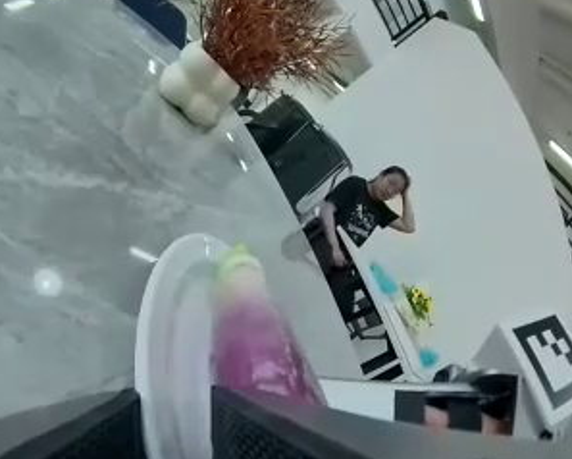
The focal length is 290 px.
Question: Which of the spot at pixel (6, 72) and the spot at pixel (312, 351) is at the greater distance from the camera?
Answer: spot at pixel (312, 351)

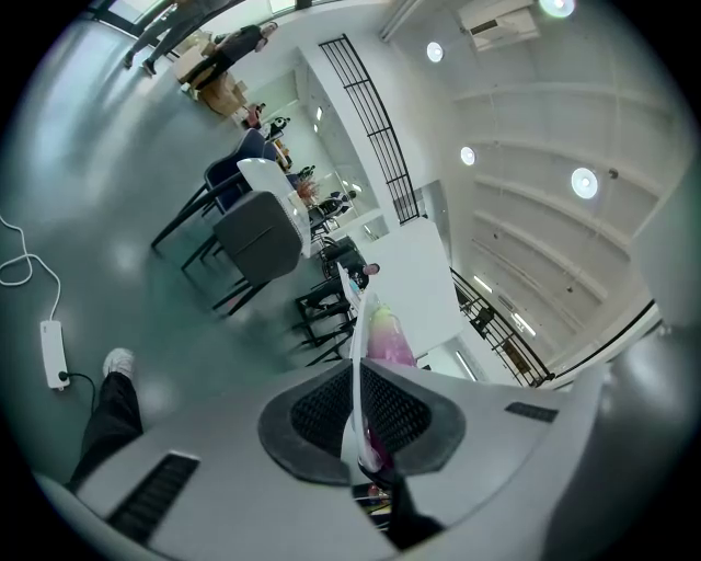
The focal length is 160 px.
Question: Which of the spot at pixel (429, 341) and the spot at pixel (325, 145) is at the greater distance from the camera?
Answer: spot at pixel (325, 145)

